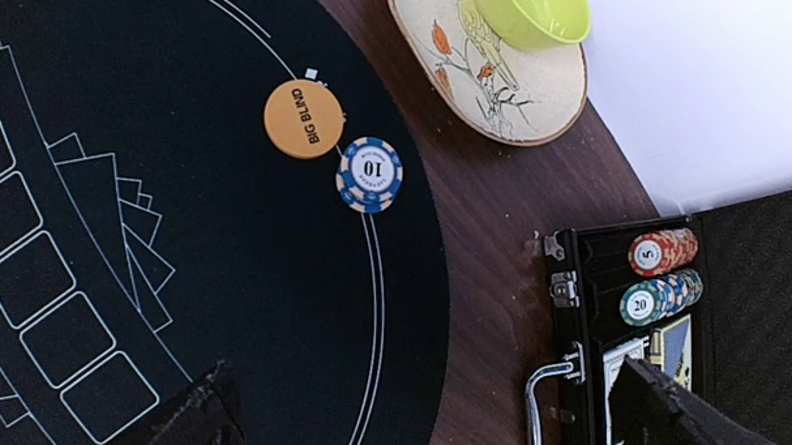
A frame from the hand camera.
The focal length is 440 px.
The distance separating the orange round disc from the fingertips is 195 millimeters.
